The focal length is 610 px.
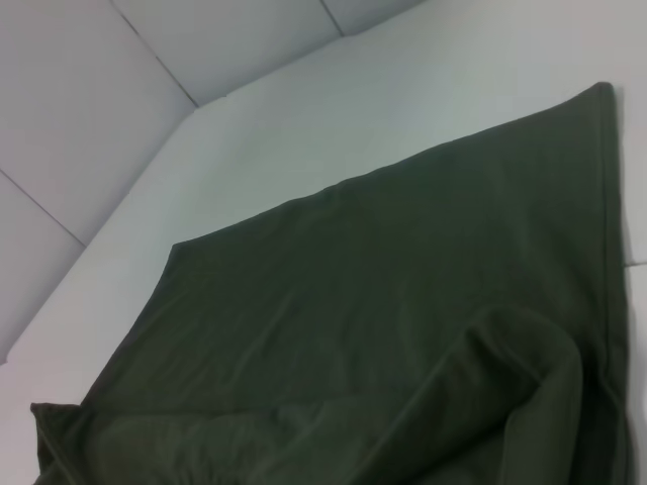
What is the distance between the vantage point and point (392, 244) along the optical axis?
1.682 ft

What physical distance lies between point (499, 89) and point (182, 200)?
489 millimetres

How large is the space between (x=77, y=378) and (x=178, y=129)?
61.2cm

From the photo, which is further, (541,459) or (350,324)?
(350,324)

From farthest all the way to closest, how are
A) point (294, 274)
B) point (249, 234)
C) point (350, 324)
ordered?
point (249, 234) → point (294, 274) → point (350, 324)

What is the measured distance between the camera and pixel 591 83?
1.684 feet

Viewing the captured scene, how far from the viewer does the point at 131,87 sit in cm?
112.4

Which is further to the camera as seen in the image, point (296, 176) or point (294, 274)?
point (296, 176)

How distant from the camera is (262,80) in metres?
1.092

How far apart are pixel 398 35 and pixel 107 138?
0.545 m

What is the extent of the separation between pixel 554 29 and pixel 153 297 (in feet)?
1.705

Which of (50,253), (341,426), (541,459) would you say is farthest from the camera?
(50,253)

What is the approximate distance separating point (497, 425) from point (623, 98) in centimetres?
29.1

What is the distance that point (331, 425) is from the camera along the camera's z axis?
1.342 ft

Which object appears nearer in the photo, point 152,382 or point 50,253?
point 152,382

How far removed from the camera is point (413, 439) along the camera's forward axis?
0.319 m

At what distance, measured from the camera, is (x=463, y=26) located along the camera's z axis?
2.454 ft

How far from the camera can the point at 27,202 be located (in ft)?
3.168

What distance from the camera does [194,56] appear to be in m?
1.125

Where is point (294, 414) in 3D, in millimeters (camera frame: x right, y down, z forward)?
(-25, 122, 438)

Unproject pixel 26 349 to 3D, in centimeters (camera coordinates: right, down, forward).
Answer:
(-41.6, 14.4, 85.0)

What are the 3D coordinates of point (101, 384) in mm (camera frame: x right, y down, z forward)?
(-236, 145, 639)

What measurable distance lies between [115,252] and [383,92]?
46.0 cm
